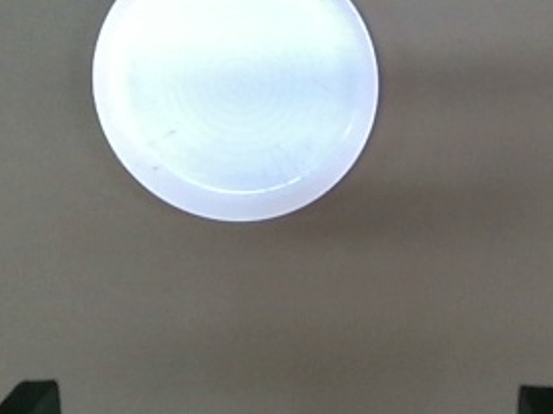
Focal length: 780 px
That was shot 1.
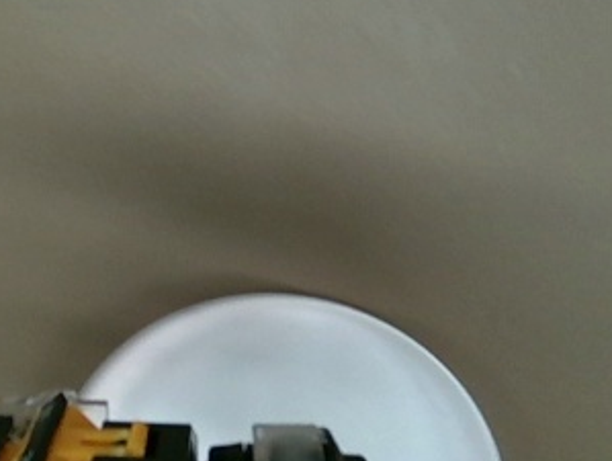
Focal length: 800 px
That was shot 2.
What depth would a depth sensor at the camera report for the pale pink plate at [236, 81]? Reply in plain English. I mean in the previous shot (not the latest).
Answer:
The camera is 20.4 in from the pale pink plate at [236, 81].
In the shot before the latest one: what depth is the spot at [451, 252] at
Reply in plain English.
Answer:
About 21.5 in.
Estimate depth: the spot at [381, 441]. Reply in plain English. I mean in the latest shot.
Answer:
Estimated at 13.7 in.
